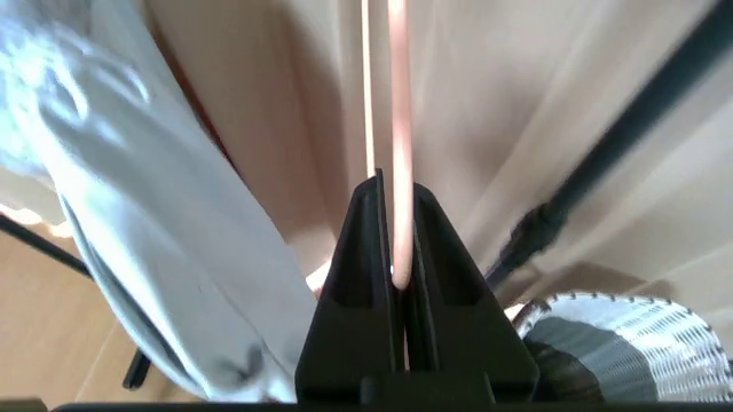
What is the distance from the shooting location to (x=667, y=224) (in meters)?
0.555

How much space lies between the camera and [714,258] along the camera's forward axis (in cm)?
57.3

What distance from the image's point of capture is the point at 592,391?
80.7cm

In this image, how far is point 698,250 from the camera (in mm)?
573

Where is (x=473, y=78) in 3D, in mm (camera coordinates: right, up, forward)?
(131, 153, 442)

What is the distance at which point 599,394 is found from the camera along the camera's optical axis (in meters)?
0.801

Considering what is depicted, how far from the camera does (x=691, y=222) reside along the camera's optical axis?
20.83 inches

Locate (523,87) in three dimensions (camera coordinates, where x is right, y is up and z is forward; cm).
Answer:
(18.6, 13.8, 43.0)

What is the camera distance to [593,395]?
2.658ft

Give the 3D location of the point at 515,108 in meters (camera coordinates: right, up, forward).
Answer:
(0.189, 0.122, 0.459)

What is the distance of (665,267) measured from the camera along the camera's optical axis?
2.129 feet

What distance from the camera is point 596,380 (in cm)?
81.2
